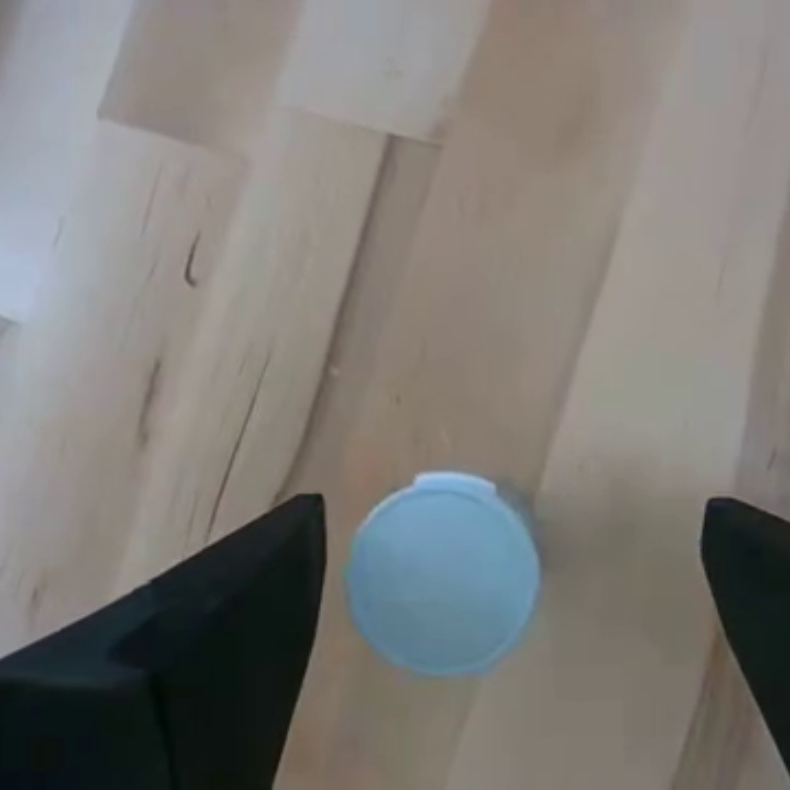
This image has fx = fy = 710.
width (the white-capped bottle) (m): 0.026
